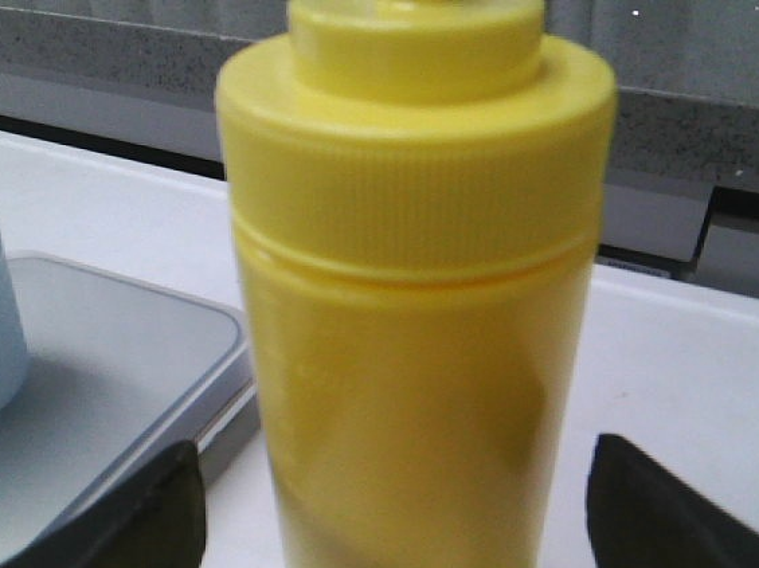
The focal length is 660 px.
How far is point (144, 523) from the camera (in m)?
0.089
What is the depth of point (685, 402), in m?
0.277
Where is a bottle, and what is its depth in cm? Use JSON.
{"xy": [415, 144], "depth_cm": 8.2}
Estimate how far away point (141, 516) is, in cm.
8.9
